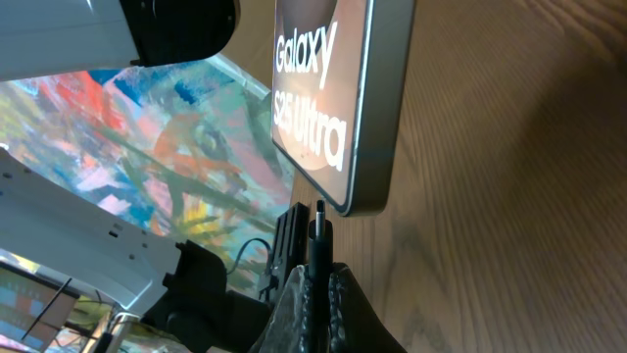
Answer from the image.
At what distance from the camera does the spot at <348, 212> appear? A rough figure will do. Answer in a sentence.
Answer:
It's 6 cm away.
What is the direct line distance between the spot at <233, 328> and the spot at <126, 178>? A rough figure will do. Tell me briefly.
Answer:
Estimated: 93 cm.
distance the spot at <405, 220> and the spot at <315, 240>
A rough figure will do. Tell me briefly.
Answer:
Approximately 26 cm.
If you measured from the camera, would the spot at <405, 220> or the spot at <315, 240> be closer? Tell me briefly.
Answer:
The spot at <315, 240>.
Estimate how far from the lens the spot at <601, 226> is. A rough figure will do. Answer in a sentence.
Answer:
The spot at <601, 226> sits about 19 cm away.
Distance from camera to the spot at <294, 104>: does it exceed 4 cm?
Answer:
Yes.
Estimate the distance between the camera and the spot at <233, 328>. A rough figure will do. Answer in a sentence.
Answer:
I'd say 34 cm.
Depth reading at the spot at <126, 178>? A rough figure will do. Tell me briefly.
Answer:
Around 108 cm.
